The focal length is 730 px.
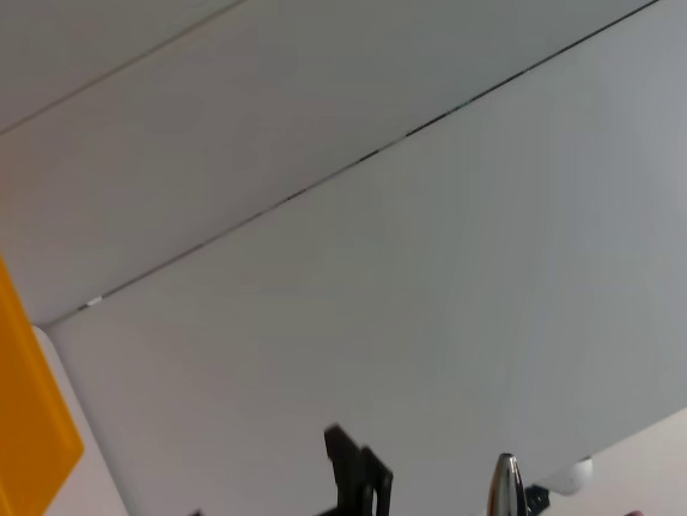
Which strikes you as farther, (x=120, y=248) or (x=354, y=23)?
(x=120, y=248)

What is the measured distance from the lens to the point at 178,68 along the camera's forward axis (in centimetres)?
46.9

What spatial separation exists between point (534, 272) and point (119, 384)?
1.563 feet

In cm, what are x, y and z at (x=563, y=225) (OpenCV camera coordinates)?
(23.8, -3.5, 80.1)

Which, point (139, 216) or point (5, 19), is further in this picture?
point (139, 216)

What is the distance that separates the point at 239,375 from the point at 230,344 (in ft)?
0.119

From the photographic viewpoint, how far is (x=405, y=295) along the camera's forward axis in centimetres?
80.4

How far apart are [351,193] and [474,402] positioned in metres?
0.267

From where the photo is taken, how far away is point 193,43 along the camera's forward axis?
0.451 meters

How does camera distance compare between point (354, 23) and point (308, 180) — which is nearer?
point (354, 23)

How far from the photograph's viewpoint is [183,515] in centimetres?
78.8

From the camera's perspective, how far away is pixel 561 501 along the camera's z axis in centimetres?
238.6

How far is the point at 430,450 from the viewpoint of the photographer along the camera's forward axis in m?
0.778

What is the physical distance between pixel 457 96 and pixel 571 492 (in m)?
1.481

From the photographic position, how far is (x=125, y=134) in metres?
0.514

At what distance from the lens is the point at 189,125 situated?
1.789 feet

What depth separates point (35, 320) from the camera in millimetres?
791

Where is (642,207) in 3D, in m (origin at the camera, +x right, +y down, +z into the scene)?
(0.320, -0.054, 0.798)

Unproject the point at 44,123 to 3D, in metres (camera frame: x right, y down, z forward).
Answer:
(-0.185, -0.083, 0.453)

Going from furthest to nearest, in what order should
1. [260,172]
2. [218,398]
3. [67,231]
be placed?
1. [218,398]
2. [260,172]
3. [67,231]

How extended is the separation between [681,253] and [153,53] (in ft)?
1.960

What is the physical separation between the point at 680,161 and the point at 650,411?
269mm

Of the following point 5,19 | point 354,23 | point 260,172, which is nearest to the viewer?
point 5,19
